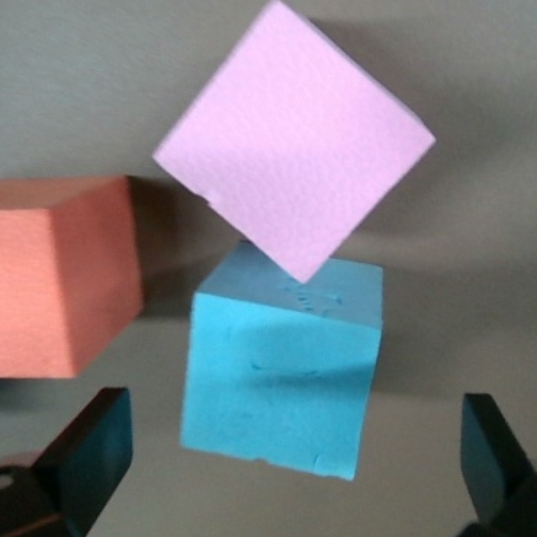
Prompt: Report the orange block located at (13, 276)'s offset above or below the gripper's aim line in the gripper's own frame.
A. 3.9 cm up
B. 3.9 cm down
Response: A.

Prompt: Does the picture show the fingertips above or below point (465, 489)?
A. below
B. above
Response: B.

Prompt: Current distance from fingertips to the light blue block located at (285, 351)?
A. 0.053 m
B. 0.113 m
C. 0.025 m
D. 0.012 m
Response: C.

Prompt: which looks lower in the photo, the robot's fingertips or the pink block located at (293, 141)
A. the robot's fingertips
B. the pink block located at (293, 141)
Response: A.

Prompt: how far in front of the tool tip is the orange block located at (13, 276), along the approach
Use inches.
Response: 0.8 in

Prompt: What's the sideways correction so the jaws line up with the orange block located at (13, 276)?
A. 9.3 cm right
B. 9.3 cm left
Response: B.

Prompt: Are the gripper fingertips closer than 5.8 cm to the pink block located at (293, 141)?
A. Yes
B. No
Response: B.

